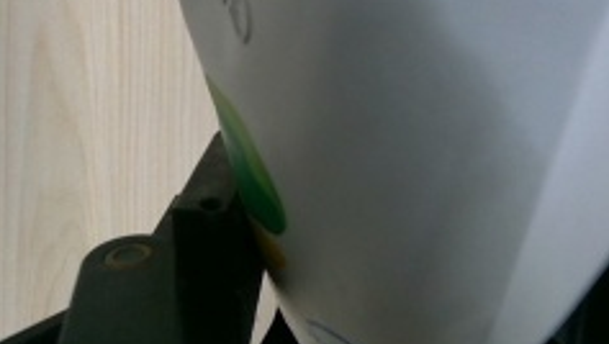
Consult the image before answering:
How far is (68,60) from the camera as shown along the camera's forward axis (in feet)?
0.698

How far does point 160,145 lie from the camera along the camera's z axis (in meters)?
0.294

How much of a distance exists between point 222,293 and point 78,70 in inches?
6.57

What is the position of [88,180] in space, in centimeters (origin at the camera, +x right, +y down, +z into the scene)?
(-8.9, 0.3, 23.7)

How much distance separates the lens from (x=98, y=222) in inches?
9.78

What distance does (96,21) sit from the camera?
0.226m

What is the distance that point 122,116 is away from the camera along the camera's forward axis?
25.4 cm

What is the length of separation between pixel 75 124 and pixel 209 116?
0.133m

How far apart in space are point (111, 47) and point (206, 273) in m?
0.184

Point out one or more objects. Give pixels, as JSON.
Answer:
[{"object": "pouch", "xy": [461, 75]}]

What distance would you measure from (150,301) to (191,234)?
0.68 inches

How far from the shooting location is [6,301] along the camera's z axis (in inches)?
7.91

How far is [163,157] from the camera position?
298 millimetres

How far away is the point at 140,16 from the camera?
25.7 cm

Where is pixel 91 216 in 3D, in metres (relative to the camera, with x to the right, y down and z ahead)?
(-0.089, 0.018, 0.242)
